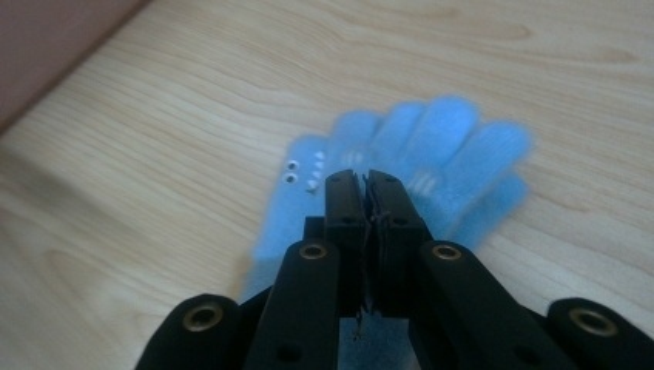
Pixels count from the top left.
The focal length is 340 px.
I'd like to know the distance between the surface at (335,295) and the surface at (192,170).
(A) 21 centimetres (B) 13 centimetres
(B) 13 centimetres
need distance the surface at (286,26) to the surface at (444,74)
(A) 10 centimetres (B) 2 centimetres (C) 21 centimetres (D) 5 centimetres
(A) 10 centimetres
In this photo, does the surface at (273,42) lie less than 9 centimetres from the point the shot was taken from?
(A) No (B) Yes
(A) No
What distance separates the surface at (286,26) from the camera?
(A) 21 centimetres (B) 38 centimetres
(A) 21 centimetres
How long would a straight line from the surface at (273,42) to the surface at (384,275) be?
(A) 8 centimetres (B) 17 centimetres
(B) 17 centimetres
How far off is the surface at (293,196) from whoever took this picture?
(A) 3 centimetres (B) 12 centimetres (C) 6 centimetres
(B) 12 centimetres
